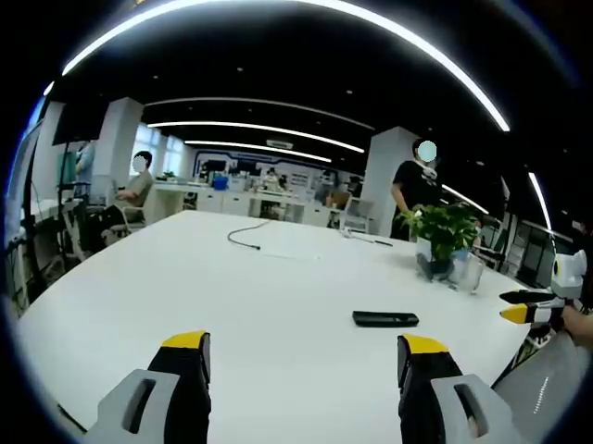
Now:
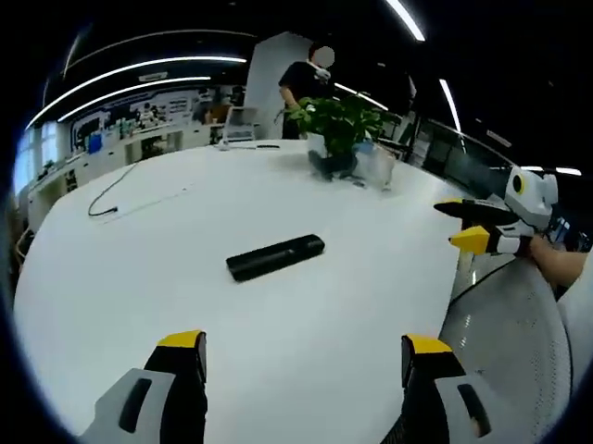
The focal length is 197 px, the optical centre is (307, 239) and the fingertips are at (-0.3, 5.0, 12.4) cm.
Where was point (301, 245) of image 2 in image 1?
[404, 318]
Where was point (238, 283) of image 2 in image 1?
[358, 330]
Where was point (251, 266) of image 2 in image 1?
[369, 321]
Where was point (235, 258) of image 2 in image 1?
[359, 312]
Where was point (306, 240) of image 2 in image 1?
[407, 315]
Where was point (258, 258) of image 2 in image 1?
[375, 317]
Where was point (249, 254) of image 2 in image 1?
[369, 313]
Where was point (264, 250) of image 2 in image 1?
[379, 313]
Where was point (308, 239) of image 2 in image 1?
[409, 315]
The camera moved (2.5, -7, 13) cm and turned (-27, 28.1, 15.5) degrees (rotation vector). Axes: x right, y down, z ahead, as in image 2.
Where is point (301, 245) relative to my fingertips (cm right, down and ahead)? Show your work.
In image 1: (404, 318)
Lens distortion: too large to triangulate
Depth by eye: about 29.8 cm
Right of the camera = (x - centre x) * depth / focal length = (301 - 307) * 29.8 / 197 = -0.9 cm
Down from the camera = (y - centre y) * depth / focal length = (245 - 239) * 29.8 / 197 = 0.9 cm
From the fingertips = (right, down, depth) - fingertips = (-0.9, 0.9, 29.8) - (-0.3, 5.0, 12.4) = (-0.6, -4.1, 17.4) cm
Between the fingers? no
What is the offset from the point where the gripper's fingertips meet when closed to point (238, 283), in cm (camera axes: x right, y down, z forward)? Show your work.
In image 1: (358, 330)
Lens distortion: too large to triangulate
Depth by eye: about 23.8 cm
Right of the camera: about -8.9 cm
Down from the camera: about 5.7 cm
From the fingertips = (right, down, depth) - fingertips = (-8.9, 5.7, 23.8) - (-0.3, 5.0, 12.4) = (-8.6, 0.7, 11.4) cm
Between the fingers? no
